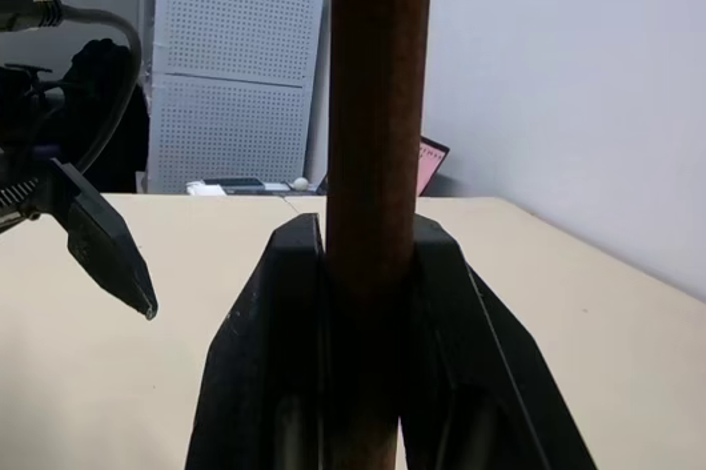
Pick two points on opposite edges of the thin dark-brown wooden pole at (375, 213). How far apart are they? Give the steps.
Actual span ≈ 1.1 cm
Edge pixels: (328, 212), (412, 214)
Span in pixels = √((412 - 328)² + (214 - 212)²) = 84 px
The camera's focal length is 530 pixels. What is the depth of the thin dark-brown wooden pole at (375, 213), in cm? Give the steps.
Depth = focal length × actual span / span in pixels = 530 × 1.1 / 84 = 6.9 cm
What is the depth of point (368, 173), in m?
0.07
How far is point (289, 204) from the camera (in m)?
0.62
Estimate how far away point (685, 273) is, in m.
0.58
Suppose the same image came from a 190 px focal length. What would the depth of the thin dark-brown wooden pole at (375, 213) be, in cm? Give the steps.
Depth = focal length × actual span / span in pixels = 190 × 1.1 / 84 = 2.5 cm
